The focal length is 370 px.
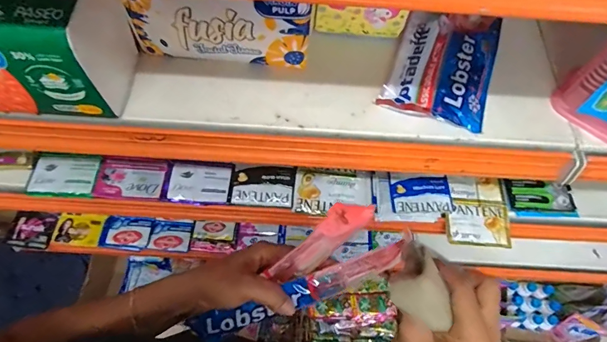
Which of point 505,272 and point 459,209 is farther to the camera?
point 505,272

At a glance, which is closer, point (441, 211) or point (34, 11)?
point (34, 11)

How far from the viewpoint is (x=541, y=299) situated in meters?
1.213

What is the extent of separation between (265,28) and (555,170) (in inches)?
12.62

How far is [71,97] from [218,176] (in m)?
0.256

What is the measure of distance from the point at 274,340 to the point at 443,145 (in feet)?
3.295

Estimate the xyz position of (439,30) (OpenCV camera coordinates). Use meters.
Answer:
(0.149, -0.154, 0.409)

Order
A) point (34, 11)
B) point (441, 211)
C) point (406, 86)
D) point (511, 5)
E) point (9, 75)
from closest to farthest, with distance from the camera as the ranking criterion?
point (511, 5) → point (34, 11) → point (9, 75) → point (406, 86) → point (441, 211)

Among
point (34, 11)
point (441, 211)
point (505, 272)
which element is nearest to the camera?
point (34, 11)

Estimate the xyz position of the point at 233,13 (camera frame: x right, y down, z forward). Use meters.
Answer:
(-0.061, -0.138, 0.326)

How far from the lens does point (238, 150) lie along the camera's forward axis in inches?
14.86

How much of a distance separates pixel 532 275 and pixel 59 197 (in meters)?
0.949

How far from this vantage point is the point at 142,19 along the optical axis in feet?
1.130

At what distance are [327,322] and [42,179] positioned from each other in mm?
859

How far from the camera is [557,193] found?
55.8 cm

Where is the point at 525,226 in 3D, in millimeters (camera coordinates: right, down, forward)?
(338, 85, 567)

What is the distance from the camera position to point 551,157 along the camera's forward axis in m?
0.372

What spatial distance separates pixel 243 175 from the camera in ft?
1.779

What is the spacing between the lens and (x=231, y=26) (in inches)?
13.39

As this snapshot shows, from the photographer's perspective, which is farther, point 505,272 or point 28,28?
point 505,272

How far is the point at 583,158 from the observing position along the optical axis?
0.369 metres

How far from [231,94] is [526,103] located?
0.309 m

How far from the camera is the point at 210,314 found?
1.140 ft
